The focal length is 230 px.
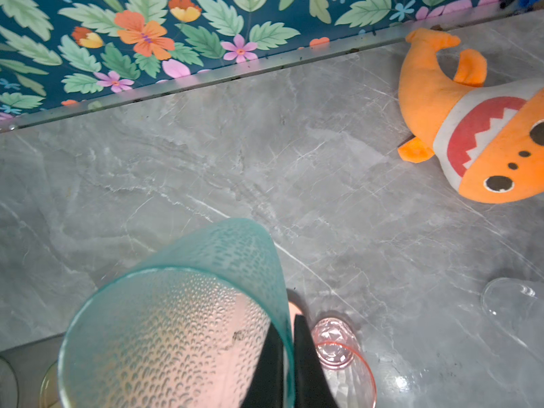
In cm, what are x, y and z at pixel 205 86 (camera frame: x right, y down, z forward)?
(-11.4, -19.1, 39.9)

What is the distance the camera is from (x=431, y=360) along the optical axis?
0.960ft

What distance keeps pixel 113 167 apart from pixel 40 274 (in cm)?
23.3

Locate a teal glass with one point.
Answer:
(175,318)

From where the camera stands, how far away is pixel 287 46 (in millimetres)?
370

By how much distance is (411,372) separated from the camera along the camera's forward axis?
0.975 ft

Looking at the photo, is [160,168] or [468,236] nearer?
[468,236]

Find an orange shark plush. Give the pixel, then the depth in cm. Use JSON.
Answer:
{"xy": [496, 135], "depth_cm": 21.6}

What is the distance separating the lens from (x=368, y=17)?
1.077 feet

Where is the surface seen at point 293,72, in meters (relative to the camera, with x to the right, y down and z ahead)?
(0.035, -0.199, 0.364)

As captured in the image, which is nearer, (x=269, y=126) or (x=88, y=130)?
(x=269, y=126)

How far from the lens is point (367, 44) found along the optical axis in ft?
1.143

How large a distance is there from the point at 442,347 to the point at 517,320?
9.4cm

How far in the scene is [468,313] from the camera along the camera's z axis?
0.286 metres

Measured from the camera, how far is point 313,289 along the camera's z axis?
0.333 m

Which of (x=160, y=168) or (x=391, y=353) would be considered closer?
(x=391, y=353)

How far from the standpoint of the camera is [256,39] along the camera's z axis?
353 millimetres

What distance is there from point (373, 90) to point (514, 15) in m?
0.215

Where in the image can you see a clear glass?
[510, 303]

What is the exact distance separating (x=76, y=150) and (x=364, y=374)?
0.602 metres
